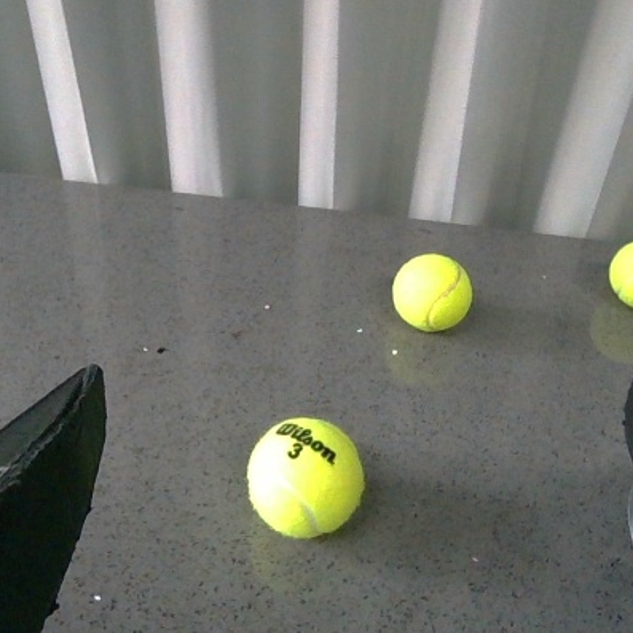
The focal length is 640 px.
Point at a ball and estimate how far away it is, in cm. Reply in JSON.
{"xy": [305, 472], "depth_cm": 35.4}
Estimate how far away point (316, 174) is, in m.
0.735
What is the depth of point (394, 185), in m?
0.733
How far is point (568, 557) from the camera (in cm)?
37.6
